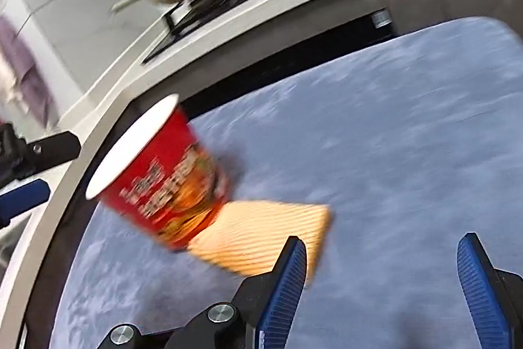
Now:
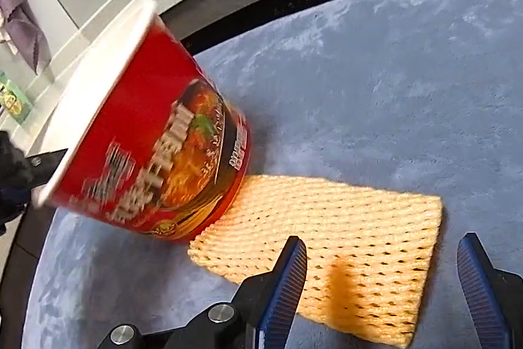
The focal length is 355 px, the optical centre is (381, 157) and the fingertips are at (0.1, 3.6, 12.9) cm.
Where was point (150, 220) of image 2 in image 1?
[166, 222]
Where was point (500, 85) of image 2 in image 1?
[380, 136]
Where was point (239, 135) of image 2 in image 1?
[221, 175]
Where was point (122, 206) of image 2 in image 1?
[151, 201]
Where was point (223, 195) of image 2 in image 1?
[211, 209]
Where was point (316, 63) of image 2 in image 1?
[271, 128]
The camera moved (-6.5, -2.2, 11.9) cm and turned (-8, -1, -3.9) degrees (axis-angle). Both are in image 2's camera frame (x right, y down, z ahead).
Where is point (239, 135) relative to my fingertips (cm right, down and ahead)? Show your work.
In image 1: (221, 175)
Lens distortion: too large to triangulate
Estimated depth ≈ 21.1 cm
Right of the camera ≈ -9.0 cm
Down from the camera ≈ -1.4 cm
Offset = (right, down, depth) - fingertips = (-9.0, -1.4, 21.1) - (0.1, 3.6, 12.9) = (-9.1, -5.0, 8.2) cm
Would closing now pinch that exact spot? no
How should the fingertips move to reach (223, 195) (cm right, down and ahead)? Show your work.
In image 1: (211, 209)
Lens distortion: too large to triangulate
Estimated depth ≈ 19.5 cm
Right of the camera ≈ -9.4 cm
Down from the camera ≈ 2.3 cm
Offset = (right, down, depth) - fingertips = (-9.4, 2.3, 19.5) - (0.1, 3.6, 12.9) = (-9.5, -1.3, 6.6) cm
Would closing now pinch that exact spot? no
